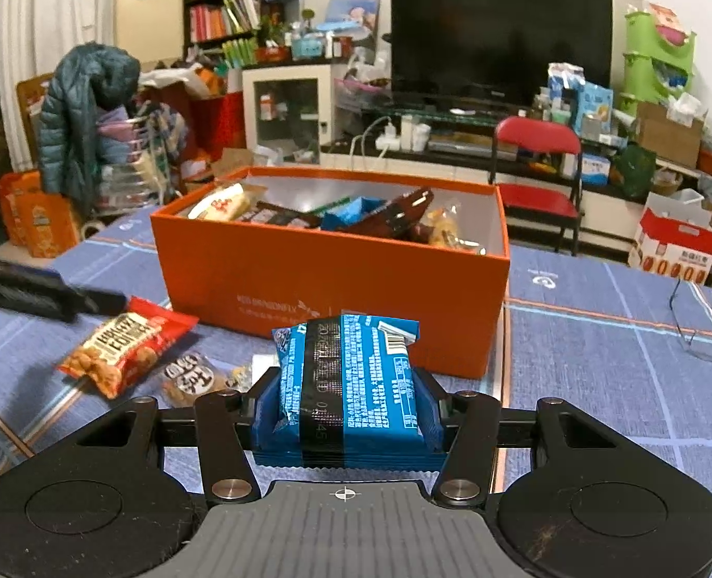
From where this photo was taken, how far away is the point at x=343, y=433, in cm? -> It's 10.8 centimeters away.
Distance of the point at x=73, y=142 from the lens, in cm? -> Depth: 110.4 centimeters.
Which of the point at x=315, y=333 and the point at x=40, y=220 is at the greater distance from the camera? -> The point at x=40, y=220, it's more distant.
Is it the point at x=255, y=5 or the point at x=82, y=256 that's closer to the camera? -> The point at x=82, y=256 is the nearer one.
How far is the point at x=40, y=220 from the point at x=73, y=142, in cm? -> Roughly 43.4 centimeters in a straight line.
